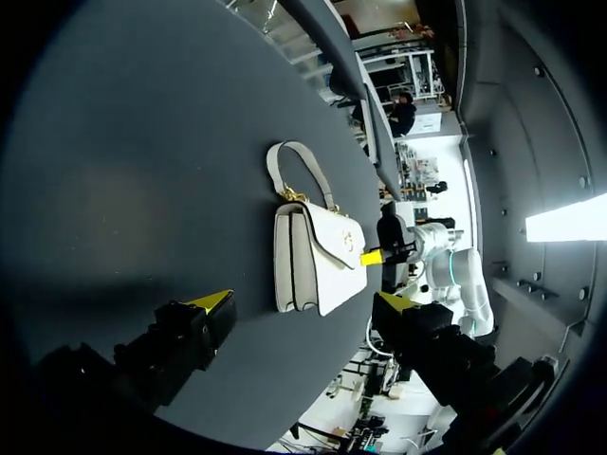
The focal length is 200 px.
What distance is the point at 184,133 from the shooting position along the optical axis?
147 mm

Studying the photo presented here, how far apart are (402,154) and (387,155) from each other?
13.958 feet

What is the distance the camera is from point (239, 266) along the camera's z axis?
201 mm

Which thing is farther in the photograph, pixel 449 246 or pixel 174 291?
pixel 449 246

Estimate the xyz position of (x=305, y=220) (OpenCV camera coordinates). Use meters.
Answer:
(0.003, -0.006, 0.225)

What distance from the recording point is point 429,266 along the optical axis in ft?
1.67

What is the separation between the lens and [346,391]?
2.09 meters

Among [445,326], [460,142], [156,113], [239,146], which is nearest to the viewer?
[445,326]

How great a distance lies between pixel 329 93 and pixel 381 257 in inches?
45.85

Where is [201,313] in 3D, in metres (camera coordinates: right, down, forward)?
(-0.043, 0.037, 0.072)

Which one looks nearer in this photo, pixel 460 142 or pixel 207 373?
pixel 207 373

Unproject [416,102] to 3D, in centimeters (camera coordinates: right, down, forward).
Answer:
(246.3, -266.4, 323.8)

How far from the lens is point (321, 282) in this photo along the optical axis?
8.57 inches

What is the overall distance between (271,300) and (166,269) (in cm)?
14.1

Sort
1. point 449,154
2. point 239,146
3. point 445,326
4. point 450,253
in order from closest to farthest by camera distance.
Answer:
1. point 445,326
2. point 239,146
3. point 450,253
4. point 449,154

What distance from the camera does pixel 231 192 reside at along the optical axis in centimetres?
19.9

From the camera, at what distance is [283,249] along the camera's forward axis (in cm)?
23.8

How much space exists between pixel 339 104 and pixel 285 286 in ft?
4.11

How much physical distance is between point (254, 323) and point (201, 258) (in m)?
0.10

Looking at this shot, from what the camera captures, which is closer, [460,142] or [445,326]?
[445,326]

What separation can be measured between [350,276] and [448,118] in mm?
5586

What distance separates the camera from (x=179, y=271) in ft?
0.47

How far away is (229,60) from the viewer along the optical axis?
183mm
